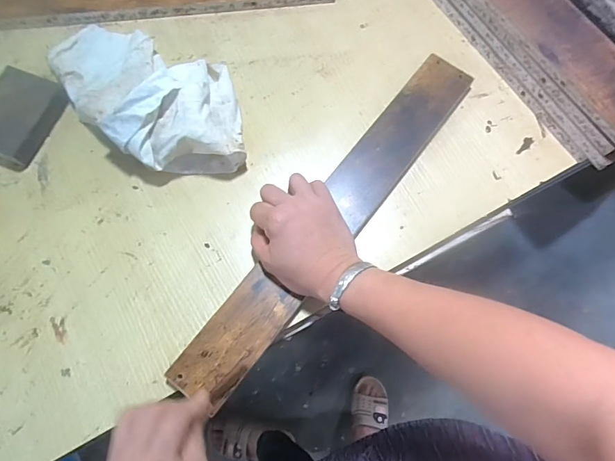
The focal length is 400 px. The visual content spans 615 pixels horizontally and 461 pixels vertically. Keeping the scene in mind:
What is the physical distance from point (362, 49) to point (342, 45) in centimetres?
2.5

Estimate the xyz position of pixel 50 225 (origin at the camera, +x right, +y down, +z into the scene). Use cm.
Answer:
(-27.4, -0.5, 43.1)

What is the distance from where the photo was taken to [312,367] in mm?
1218

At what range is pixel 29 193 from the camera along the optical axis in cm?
44.1

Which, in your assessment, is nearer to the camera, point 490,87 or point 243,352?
point 243,352

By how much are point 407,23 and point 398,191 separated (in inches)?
9.26

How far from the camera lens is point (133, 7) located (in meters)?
0.505

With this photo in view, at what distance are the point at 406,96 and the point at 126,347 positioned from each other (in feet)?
1.332

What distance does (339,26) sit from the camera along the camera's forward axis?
51.4 centimetres

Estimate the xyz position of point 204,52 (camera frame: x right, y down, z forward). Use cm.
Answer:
(-12.9, -22.2, 50.4)

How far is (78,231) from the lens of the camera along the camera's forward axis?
1.408 ft

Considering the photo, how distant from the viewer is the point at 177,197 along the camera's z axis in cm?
44.6

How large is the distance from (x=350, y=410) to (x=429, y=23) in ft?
3.455

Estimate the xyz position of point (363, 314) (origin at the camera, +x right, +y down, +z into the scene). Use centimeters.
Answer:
(4.6, 6.9, 32.7)

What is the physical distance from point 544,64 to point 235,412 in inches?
44.95

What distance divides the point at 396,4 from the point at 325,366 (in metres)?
0.992

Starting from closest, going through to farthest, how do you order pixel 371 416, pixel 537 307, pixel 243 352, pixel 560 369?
pixel 560 369 → pixel 243 352 → pixel 371 416 → pixel 537 307

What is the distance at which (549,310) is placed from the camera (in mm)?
1360

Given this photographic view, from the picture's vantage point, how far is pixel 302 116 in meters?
0.478

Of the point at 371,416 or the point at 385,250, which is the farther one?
the point at 371,416

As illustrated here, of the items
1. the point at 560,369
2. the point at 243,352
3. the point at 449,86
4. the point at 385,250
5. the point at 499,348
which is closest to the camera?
the point at 560,369

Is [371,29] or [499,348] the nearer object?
[499,348]

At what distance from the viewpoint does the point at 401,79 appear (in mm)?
491
